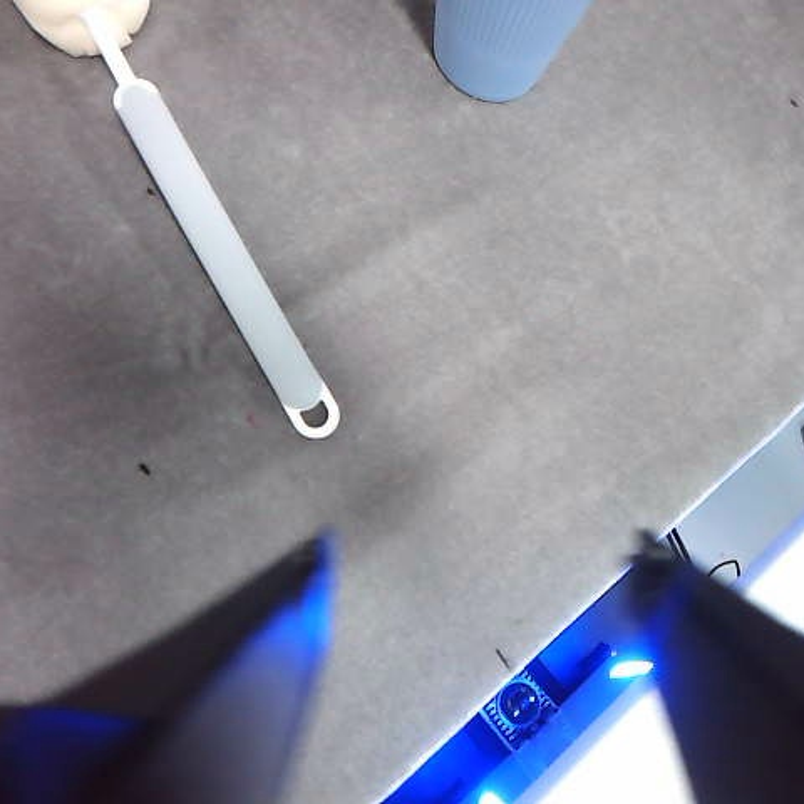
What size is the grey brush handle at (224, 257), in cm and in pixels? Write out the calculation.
True span ≈ 16.6 cm
Endpoints: (126, 83), (325, 434)
Span in pixels = √((325 − 126)² + (434 − 83)²) = 403 px
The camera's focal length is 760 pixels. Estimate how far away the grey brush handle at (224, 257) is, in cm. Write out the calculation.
Distance from the camera = focal length × true span / span in pixels = 760 × 16.6 / 403 = 31.3 cm
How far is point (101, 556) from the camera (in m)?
0.28
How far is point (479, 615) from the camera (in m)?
0.30
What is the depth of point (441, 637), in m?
0.30
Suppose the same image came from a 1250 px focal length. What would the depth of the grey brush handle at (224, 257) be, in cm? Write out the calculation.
Distance from the camera = focal length × true span / span in pixels = 1250 × 16.6 / 403 = 51.5 cm
